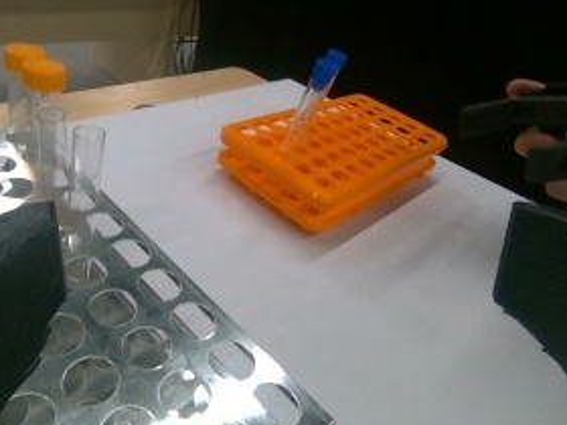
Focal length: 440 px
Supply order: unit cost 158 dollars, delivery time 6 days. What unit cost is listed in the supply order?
158 dollars
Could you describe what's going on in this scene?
An orange plastic rack holding blue-capped tubes sits on a white surface, with a shiny metal rack in the foreground holding clear tubes, some with orange caps. Dark gripper jaws show at the left and right edges, and some fingers are visible at the right. The background is mostly dark, with a bit of wooden tabletop and a pale wall at the upper left.
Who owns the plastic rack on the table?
Can't tell from the photo.
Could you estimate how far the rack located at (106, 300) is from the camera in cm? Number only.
17.3
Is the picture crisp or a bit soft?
It's a bit soft and grainy, with bright glare in the lower part.
